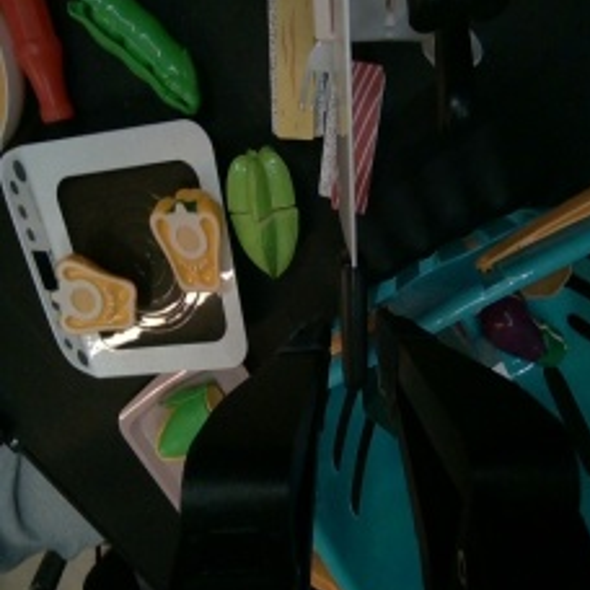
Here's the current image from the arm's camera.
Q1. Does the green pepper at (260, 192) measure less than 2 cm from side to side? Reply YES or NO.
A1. NO

